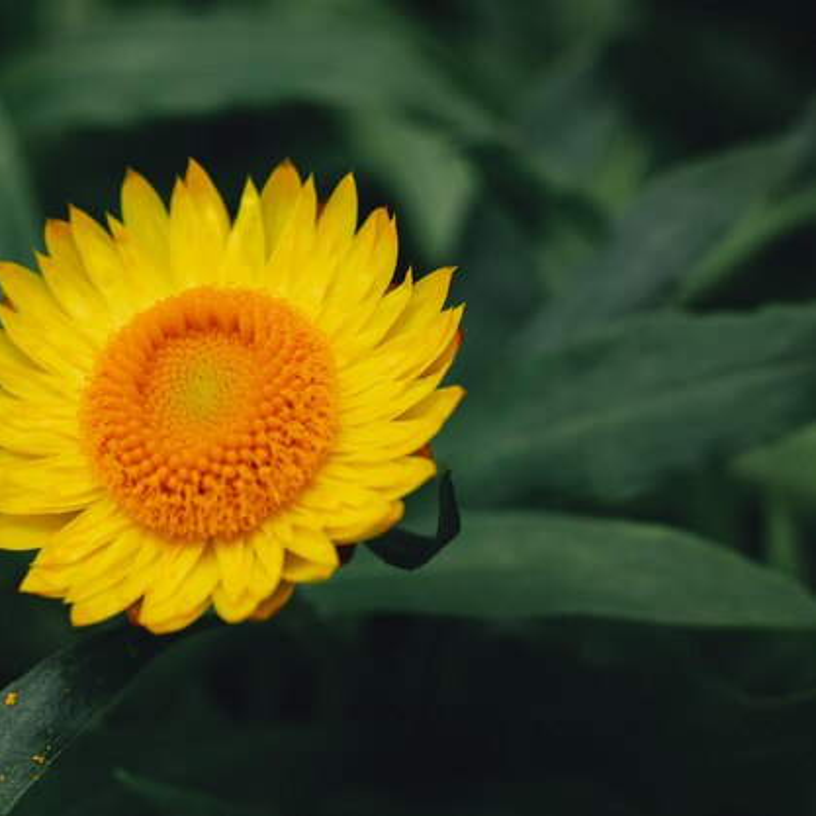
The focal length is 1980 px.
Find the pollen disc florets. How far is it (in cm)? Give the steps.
Position in the image: (210, 411)
Edge pixels: (112, 498), (312, 325)
Apparent size = sqrt((312 - 112)^2 + (498 - 325)^2) = 264 px
Real size ≈ 2.4 cm
Distance from the camera = focal length * real size / apparent size = 1980 * 2.4 / 264 = 18.0 cm
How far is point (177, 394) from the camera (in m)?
0.181
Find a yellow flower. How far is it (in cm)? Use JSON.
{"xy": [202, 398], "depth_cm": 18.1}
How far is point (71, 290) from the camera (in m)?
0.192
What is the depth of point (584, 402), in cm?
22.0
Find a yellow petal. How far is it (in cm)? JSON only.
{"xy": [18, 531], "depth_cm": 17.6}
